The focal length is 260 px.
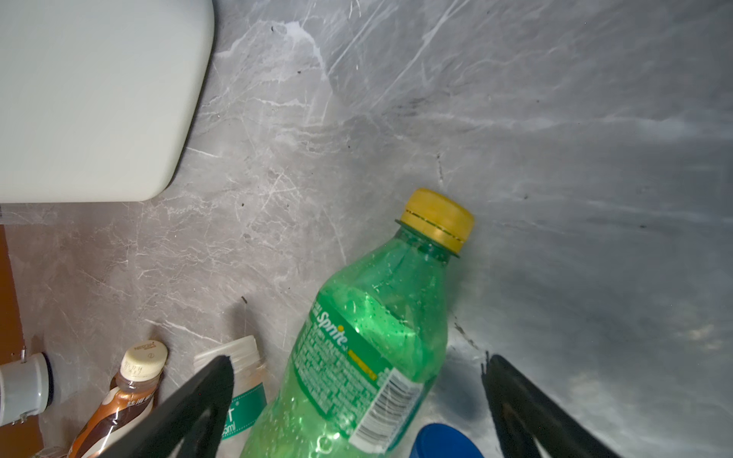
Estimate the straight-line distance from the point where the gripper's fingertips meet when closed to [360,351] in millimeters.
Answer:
6

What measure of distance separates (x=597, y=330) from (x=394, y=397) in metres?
0.09

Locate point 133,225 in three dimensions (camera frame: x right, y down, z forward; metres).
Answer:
(-0.242, 0.004, 0.278)

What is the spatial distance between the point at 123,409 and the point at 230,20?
1.066ft

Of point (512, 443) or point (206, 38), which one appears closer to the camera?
point (512, 443)

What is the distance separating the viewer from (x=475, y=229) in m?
0.13

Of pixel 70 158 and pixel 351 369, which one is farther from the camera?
pixel 70 158

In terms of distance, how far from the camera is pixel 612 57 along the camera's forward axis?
102 mm

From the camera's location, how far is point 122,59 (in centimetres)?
16.3

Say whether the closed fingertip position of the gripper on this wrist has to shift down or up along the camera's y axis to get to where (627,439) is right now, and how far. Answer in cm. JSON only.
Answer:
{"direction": "down", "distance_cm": 3.1}

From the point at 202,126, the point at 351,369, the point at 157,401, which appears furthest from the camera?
the point at 157,401

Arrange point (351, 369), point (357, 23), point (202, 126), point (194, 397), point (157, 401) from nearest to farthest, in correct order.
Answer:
point (194, 397) → point (351, 369) → point (357, 23) → point (202, 126) → point (157, 401)

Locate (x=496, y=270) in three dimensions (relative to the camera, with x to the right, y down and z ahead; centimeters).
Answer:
(6.6, 2.1, 12.2)

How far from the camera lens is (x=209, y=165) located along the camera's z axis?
0.712 ft

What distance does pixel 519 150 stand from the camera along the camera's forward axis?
0.383ft

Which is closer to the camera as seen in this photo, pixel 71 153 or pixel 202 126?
pixel 71 153

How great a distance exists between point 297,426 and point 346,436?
2.1cm

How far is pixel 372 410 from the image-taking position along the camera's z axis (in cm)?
9.4

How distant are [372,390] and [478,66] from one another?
14.1 centimetres

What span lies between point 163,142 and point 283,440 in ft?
0.71

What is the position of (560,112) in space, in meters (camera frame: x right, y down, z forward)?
(0.087, -0.044, 0.110)

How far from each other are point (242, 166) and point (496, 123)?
17.3 cm

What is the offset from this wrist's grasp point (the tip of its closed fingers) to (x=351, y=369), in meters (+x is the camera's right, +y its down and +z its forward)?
(-0.001, 0.001, 0.001)

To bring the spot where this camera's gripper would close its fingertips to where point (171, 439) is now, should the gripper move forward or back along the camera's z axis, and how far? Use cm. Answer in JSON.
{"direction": "back", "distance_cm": 2.9}

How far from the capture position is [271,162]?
0.609 feet

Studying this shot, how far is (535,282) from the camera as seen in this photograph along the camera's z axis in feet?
0.38

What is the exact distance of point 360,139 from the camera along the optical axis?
153 millimetres
